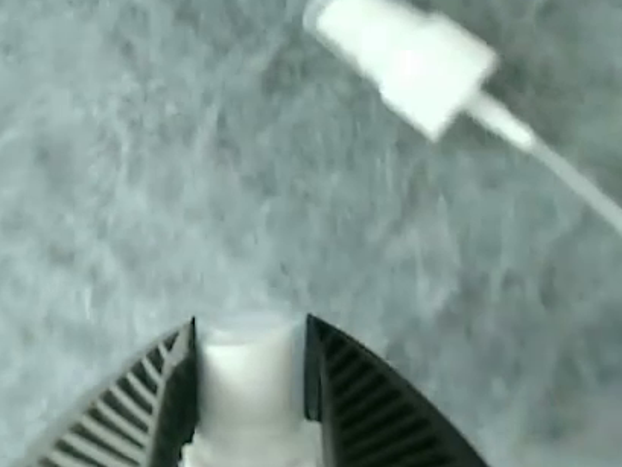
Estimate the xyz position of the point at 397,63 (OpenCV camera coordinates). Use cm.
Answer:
(1.8, -3.6, 15.0)

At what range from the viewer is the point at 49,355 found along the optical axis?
16.7 cm

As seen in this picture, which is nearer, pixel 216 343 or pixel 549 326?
pixel 216 343

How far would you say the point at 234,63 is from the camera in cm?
15.5

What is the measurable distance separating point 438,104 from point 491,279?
0.045m

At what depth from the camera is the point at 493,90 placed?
6.28 inches

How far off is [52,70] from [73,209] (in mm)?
31

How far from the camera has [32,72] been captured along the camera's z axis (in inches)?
6.10

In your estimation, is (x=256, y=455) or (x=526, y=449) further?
(x=526, y=449)

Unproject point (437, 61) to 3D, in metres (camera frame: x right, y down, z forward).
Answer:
(0.026, -0.036, 0.149)

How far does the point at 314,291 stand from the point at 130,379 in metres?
0.064

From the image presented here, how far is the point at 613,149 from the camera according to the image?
0.163 metres

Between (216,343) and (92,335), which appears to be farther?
(92,335)

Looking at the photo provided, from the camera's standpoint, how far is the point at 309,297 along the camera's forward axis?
166 millimetres

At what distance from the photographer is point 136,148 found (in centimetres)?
15.7

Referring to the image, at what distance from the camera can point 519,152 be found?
161mm

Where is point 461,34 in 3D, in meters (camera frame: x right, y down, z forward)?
(0.032, -0.043, 0.152)

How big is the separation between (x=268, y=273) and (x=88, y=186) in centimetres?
4.6

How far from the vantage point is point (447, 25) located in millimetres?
153
